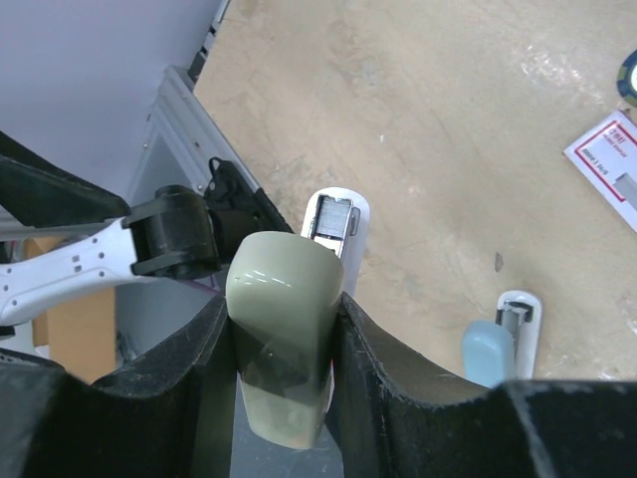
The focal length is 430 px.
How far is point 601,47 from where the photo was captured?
0.29 metres

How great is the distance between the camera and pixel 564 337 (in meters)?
0.31

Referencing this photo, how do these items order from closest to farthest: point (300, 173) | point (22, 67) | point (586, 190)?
1. point (586, 190)
2. point (300, 173)
3. point (22, 67)

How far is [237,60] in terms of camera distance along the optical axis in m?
0.52

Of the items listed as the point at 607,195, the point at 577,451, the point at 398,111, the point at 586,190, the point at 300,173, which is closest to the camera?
the point at 577,451

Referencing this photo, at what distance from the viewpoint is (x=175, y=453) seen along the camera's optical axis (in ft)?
0.21

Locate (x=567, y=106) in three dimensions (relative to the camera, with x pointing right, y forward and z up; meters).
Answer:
(0.166, 0.300, 0.089)

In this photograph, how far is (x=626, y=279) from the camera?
286 millimetres

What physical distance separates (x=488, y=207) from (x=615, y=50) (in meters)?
0.12

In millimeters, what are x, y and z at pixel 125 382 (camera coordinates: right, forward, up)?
(-33, 71, -24)

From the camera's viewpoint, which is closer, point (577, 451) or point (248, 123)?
point (577, 451)

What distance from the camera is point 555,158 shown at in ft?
1.01

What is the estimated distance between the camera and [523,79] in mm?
316

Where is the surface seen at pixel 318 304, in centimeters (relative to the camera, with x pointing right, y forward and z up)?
(0.0, 10.9, -1.6)

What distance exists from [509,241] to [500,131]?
3.21 inches

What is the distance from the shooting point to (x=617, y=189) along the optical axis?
0.27 metres

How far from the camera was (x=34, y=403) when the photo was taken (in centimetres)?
3.0

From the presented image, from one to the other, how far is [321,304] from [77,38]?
56.8 centimetres

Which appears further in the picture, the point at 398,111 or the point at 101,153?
the point at 101,153

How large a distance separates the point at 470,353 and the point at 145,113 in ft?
1.91

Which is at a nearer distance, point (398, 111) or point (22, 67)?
point (398, 111)

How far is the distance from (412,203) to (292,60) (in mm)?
210

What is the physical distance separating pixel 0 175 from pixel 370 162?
0.29 m
